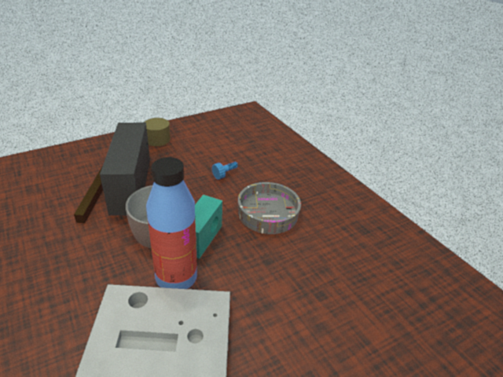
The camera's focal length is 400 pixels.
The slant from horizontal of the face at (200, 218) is 0 deg.
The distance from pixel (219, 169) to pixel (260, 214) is 10 centimeters.
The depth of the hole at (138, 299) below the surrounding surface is 2 centimeters.
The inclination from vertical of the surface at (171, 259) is 0 deg.
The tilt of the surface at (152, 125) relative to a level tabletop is 0 deg.
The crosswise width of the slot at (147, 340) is 2 centimeters.
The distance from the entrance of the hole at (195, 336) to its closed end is 1 centimeter.
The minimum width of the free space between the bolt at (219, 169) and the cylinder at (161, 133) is 12 centimeters.
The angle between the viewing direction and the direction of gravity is 53 deg.
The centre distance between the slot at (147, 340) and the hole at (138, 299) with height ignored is 5 centimeters.
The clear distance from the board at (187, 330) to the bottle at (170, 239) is 1 centimeter.
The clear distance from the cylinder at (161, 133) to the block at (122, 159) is 4 centimeters.
